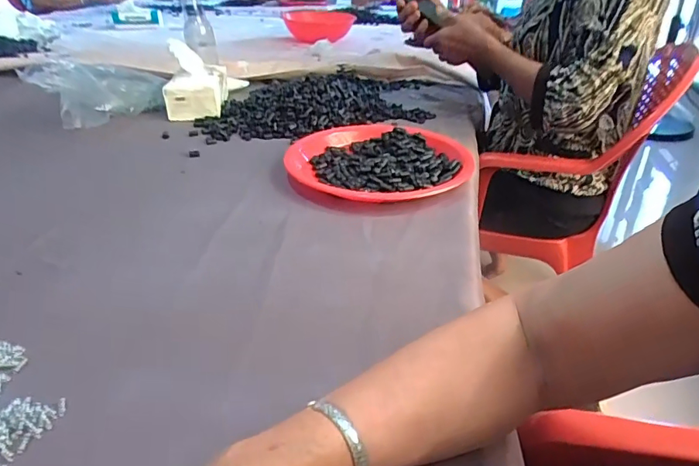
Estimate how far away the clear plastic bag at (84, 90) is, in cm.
82.6
